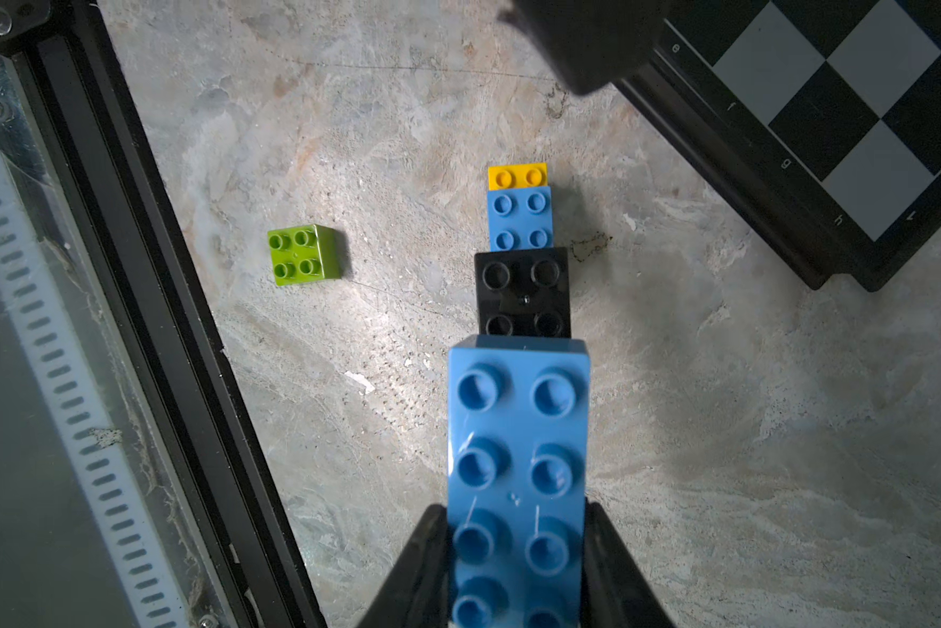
Q1. In gripper-forward terms, how far away is the lime-green brick located at (304,257) from the tips?
A1. 15.4 cm

Q2. In this wrist-cam shot, should you move up or down to point straight at the lime-green brick located at (304,257)?
A2. Up

Q3. What translation, sideways and vertical only, points the jaws at the blue two-by-four brick located at (517,379)?
A3. 0.1 cm right; 4.3 cm up

Q4. What side-to-side motion aligns the claw with the lime-green brick located at (304,257)?
A4. 13.0 cm left

